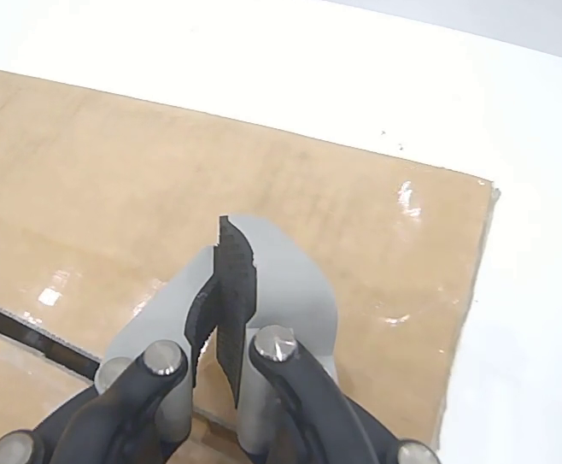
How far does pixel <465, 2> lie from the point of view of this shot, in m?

About 1.383 metres.

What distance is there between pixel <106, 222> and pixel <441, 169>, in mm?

About 138 millimetres.

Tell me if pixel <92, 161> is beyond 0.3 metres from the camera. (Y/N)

N.

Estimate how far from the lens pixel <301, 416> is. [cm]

About 7.4 centimetres.

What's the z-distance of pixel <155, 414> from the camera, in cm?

About 7.6 centimetres.

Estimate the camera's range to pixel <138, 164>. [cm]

About 17.9 centimetres.

